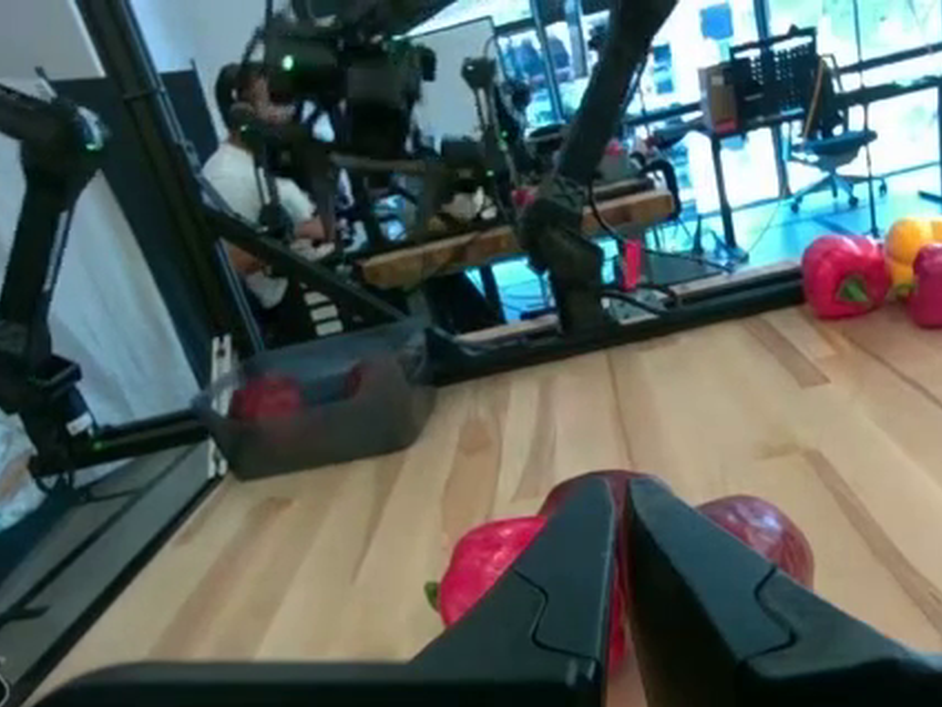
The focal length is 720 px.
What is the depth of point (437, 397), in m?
0.75
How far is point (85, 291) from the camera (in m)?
2.74
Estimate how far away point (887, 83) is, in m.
3.82
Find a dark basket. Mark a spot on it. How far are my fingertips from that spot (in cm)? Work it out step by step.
Where the fingertips would meet: at (631, 520), depth ≈ 10.9 cm
Dark basket: at (355, 375), depth ≈ 63.3 cm
Ahead = object depth - fingertip depth = 63.3 - 10.9 = 52.4 cm
Right of the fingertips ≈ -19.2 cm
Down from the fingertips ≈ -3.8 cm
Straight-line distance = √(ahead² + right² + down²) = √(52.4² + (-19.2)² + (-3.8)²) = 55.9 cm
